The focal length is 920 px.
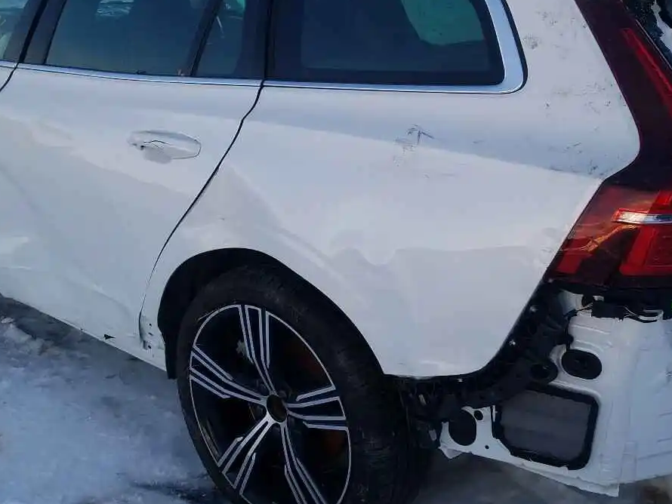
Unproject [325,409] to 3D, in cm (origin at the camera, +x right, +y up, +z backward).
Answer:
(-3, -42, -254)

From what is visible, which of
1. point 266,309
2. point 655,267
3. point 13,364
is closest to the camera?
point 655,267

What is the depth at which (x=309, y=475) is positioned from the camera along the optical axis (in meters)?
2.68

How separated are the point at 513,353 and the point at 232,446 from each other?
1043 mm

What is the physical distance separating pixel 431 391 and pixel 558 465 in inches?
13.8

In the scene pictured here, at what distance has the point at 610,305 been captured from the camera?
2.08m

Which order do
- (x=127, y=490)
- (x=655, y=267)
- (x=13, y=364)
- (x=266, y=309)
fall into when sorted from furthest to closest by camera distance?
1. (x=13, y=364)
2. (x=127, y=490)
3. (x=266, y=309)
4. (x=655, y=267)

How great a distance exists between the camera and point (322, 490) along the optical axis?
268 cm

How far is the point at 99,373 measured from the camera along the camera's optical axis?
3751mm

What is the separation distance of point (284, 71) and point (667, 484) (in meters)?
1.80

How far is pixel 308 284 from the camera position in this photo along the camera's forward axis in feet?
8.19

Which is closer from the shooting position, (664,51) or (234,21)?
(664,51)

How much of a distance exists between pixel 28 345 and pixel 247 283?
1751 mm

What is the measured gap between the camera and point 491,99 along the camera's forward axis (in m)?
2.20

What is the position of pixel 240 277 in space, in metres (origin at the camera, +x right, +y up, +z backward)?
(-0.27, -0.07, -2.61)

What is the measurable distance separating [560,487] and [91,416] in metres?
1.68

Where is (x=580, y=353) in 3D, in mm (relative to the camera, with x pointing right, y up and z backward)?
(561, -232, -2141)

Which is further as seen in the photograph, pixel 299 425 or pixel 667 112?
pixel 299 425

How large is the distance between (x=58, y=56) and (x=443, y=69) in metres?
1.53

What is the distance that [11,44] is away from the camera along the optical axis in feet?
11.0

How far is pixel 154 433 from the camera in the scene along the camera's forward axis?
3354mm

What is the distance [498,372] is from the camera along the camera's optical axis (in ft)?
7.34

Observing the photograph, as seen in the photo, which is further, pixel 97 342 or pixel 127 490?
pixel 97 342
